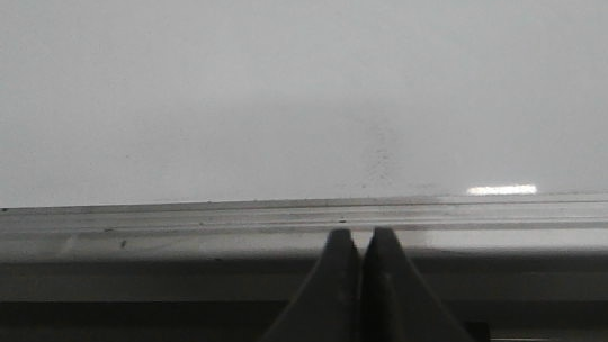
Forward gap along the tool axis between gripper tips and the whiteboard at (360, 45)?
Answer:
around 10.4 centimeters
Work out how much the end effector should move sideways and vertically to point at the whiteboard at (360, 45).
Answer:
right by 0.2 centimeters; up by 2.3 centimeters
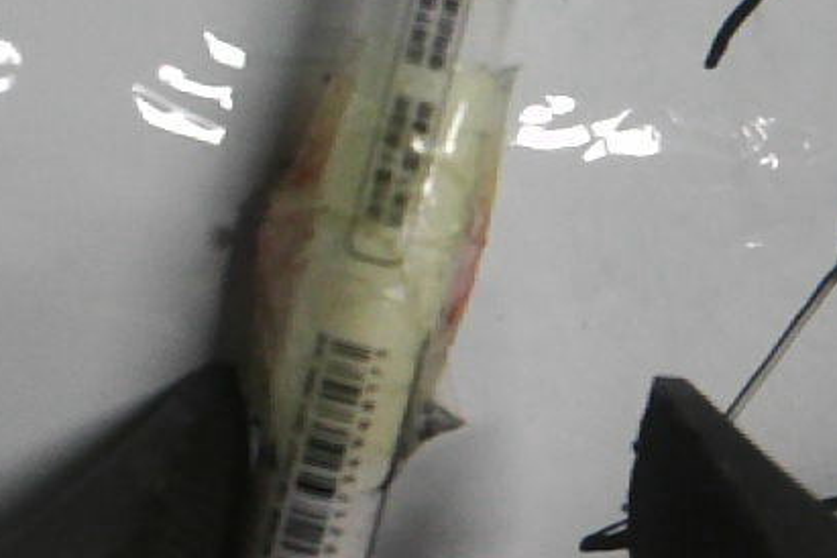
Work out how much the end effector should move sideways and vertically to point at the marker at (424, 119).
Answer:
left by 0.1 centimeters; up by 3.9 centimeters
